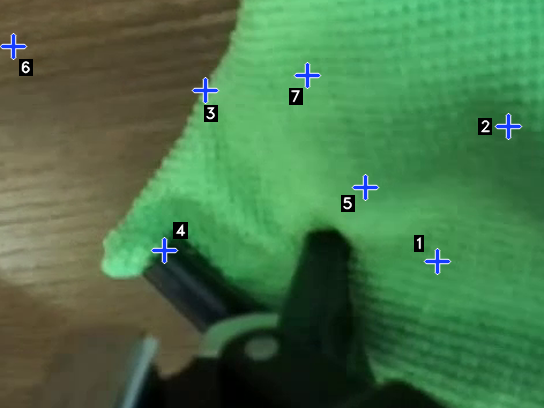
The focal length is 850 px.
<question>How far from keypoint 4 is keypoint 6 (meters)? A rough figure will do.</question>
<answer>0.05 m</answer>
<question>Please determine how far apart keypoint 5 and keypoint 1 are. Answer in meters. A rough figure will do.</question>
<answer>0.02 m</answer>
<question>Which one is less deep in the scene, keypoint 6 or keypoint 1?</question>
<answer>keypoint 1</answer>
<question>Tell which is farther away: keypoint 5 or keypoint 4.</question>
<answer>keypoint 4</answer>
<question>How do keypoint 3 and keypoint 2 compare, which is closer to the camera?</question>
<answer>keypoint 2</answer>
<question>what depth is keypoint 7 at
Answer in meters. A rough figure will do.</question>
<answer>0.14 m</answer>
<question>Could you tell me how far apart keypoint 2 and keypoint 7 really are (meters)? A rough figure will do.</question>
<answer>0.04 m</answer>
